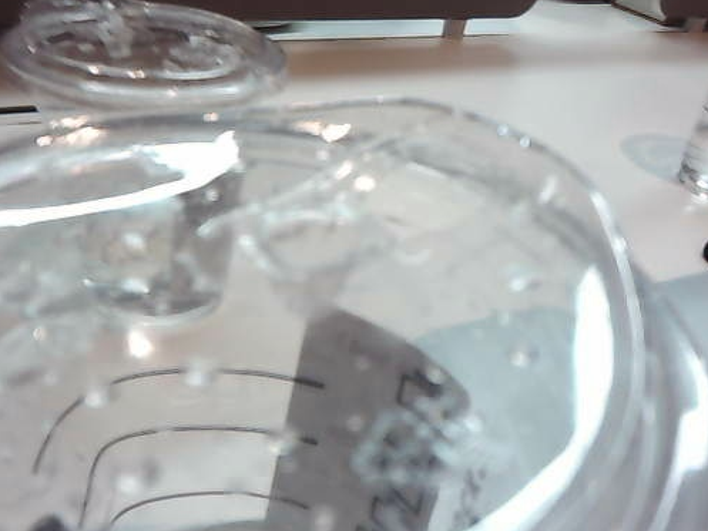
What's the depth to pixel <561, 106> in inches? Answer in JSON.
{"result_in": 23.3}

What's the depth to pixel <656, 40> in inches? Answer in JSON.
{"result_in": 33.4}

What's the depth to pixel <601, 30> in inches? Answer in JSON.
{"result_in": 33.8}

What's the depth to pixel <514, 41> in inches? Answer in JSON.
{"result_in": 29.6}

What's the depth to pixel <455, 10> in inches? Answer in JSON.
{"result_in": 26.9}

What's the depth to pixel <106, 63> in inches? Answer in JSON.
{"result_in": 8.4}

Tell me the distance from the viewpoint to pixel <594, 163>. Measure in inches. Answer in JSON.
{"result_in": 19.5}

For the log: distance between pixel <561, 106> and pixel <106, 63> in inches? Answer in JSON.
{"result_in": 18.4}

